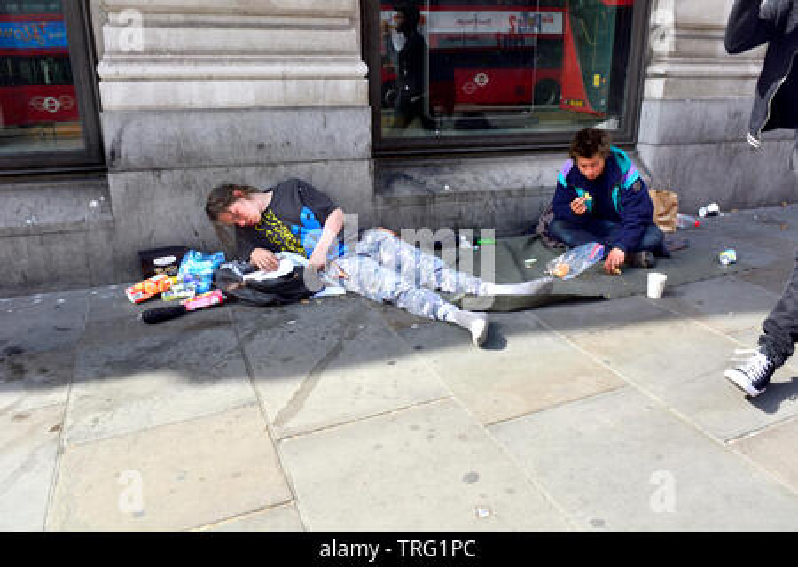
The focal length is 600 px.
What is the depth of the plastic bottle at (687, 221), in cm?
608.6
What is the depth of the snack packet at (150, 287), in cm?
436.3
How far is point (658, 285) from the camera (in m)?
4.188
